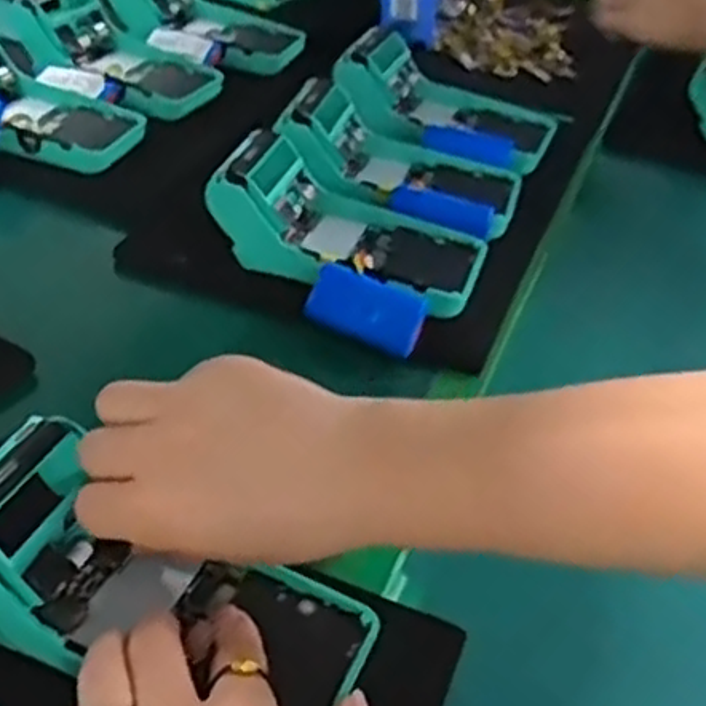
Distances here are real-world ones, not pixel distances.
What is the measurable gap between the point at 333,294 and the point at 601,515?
278mm

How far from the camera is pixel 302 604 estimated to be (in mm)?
394

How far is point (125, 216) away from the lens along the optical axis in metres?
0.657

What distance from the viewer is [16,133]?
2.216 ft

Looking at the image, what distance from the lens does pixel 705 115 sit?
838mm

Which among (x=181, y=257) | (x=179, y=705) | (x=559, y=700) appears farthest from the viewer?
(x=181, y=257)

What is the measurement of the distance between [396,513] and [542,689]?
14.3 cm

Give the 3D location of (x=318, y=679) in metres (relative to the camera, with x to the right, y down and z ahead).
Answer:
(-0.013, 0.126, 0.365)

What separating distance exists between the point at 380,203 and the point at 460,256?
7.1 centimetres

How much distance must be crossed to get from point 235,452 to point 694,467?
6.00 inches

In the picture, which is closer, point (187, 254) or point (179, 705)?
point (179, 705)

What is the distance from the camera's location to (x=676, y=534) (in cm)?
31.1

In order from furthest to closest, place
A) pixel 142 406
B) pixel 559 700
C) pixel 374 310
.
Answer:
pixel 374 310 > pixel 559 700 > pixel 142 406

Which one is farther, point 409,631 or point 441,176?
point 441,176

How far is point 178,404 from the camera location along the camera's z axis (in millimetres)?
356

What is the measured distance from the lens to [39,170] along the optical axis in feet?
2.237

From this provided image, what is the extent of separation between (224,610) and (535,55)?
702mm

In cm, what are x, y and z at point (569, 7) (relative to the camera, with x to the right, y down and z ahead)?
(23.0, -36.8, 102.9)

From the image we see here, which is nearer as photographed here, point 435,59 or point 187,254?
point 187,254

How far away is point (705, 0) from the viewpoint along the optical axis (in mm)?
780

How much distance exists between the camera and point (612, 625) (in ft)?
1.434

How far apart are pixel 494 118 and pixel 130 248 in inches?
12.58

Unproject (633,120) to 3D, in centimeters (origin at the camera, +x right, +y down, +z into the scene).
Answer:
(25.4, -21.1, 88.0)
